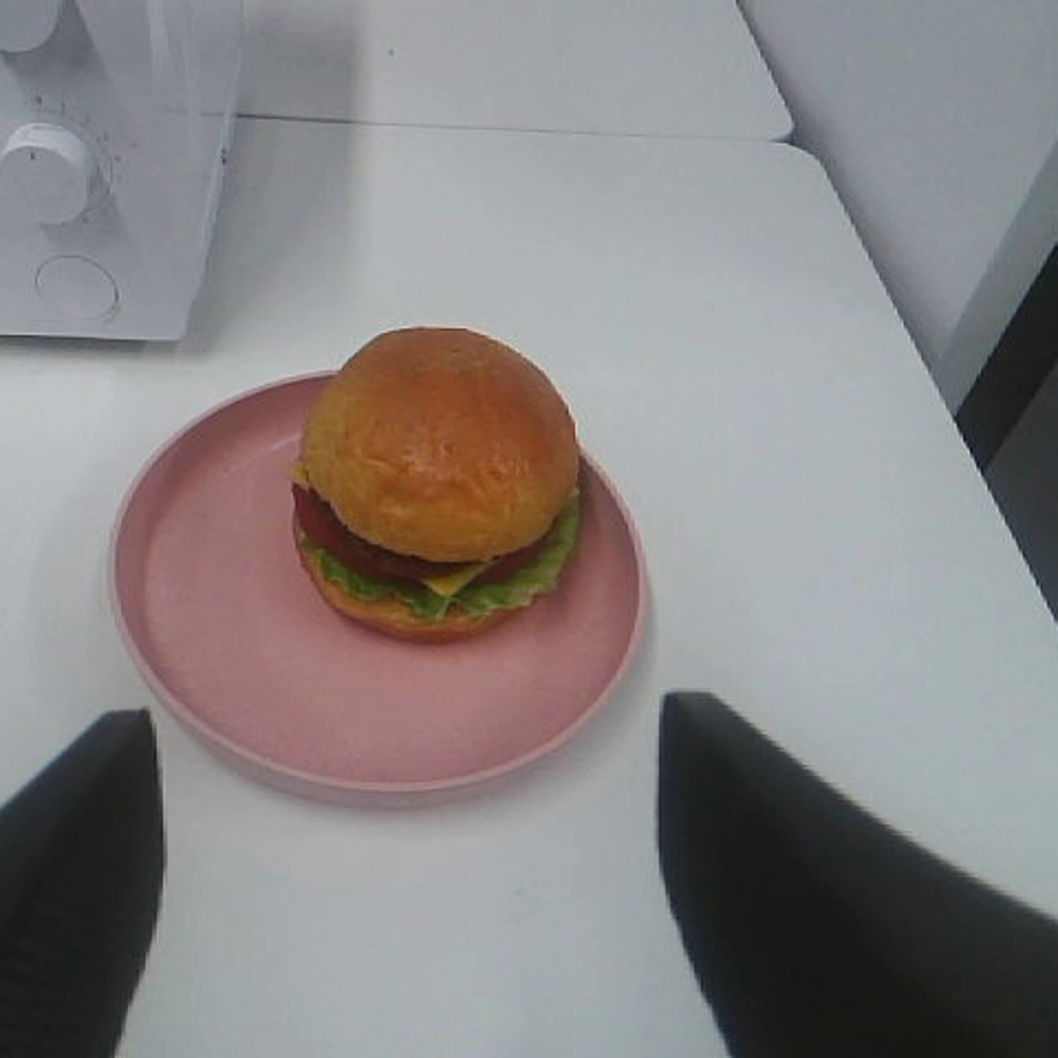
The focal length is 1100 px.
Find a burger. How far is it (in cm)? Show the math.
Pixel: (437, 463)
Endpoints: (437, 329), (437, 640)
Size in the image = 640 - 329 = 311 px
Actual size ≈ 11.8 cm
Distance from the camera = focal length × actual size / size in the image = 1100 × 11.8 / 311 = 41.7 cm
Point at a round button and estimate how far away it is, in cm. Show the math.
Pixel: (76, 287)
Endpoints: (38, 287), (115, 287)
Size in the image = 115 - 38 = 77 px
Actual size ≈ 3.5 cm
Distance from the camera = focal length × actual size / size in the image = 1100 × 3.5 / 77 = 50.0 cm
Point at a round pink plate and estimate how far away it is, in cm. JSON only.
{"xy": [325, 706], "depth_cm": 40.8}
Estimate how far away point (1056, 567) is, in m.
0.603
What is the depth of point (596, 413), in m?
0.529
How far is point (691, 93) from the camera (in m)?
0.751
